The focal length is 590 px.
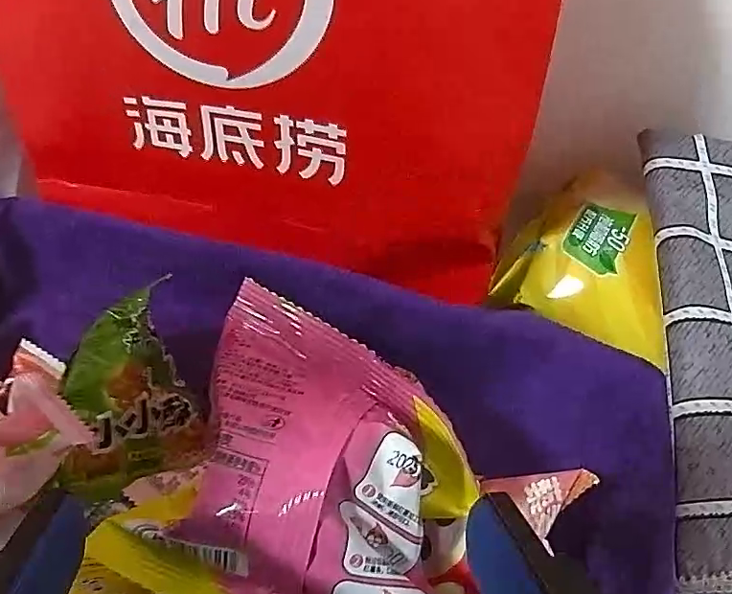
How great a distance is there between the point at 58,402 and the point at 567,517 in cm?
19.2

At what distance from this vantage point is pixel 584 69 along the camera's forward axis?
276 mm

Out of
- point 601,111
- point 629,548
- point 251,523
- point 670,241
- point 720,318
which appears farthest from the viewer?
point 601,111

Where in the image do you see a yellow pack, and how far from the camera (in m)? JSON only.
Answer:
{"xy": [581, 266], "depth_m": 0.251}

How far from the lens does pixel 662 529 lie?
7.19 inches

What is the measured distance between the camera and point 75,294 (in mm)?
264

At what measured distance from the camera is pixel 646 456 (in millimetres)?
204

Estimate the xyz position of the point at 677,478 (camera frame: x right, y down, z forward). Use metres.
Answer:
(0.123, 0.066, 0.198)

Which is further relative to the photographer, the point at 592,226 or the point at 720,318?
the point at 592,226

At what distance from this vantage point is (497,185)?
214mm

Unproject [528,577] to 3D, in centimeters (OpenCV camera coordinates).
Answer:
(2.7, 4.3, 8.3)

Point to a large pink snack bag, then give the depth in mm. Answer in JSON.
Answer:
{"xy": [322, 487], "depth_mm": 131}

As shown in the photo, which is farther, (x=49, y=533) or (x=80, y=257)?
(x=80, y=257)

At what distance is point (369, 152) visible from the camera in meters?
0.212

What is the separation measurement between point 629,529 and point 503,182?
0.134 meters

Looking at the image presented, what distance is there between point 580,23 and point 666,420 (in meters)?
0.189

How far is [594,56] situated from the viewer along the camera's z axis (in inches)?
10.64

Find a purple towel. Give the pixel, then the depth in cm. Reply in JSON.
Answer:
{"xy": [552, 381], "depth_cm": 23.4}

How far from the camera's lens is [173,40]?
19.2cm

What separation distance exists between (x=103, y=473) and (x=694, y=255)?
256 millimetres
